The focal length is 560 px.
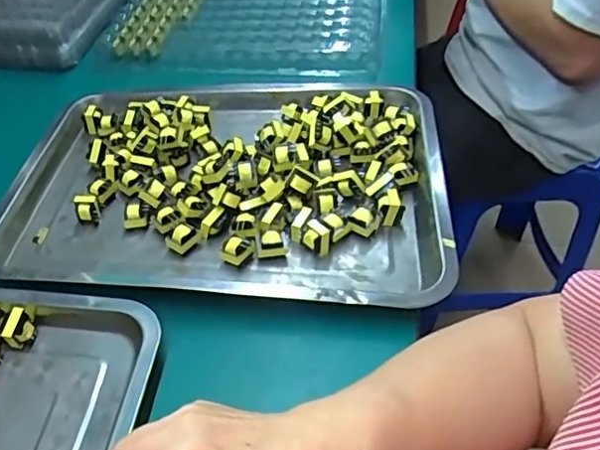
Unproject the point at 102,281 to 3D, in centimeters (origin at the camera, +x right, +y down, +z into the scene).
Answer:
(-15.2, 4.4, 41.2)

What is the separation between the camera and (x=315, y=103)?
0.582m

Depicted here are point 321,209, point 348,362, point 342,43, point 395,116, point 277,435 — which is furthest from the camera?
point 342,43

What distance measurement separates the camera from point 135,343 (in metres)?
0.389

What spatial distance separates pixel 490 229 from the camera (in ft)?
4.947

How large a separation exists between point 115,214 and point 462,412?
33.7 cm

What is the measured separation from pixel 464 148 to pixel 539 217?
1.722 feet

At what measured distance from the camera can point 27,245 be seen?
45.8cm

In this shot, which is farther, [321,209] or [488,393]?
[321,209]

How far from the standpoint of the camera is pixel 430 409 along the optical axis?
0.302m

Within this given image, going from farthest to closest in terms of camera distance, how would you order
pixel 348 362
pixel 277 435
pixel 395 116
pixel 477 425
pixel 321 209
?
pixel 395 116, pixel 321 209, pixel 348 362, pixel 477 425, pixel 277 435

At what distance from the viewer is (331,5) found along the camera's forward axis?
73.6 centimetres

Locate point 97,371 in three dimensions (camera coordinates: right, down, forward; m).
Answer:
(-0.146, 0.106, 0.383)

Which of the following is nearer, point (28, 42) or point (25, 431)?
point (25, 431)

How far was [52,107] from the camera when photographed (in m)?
0.733

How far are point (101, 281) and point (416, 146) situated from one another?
1.037 ft

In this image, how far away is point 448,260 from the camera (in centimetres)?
42.7

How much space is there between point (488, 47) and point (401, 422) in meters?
0.765

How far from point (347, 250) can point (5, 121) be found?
0.571 m

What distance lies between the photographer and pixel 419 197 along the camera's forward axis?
50.2 centimetres

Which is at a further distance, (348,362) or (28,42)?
(28,42)

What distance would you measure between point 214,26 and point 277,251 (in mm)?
402

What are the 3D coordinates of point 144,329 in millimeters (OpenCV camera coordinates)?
(-112, 75, 385)
